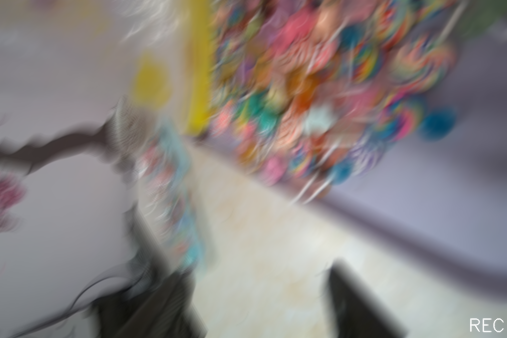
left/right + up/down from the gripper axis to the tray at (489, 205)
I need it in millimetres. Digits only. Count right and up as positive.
(124, 15)
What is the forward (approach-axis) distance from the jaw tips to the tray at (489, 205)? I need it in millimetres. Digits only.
31
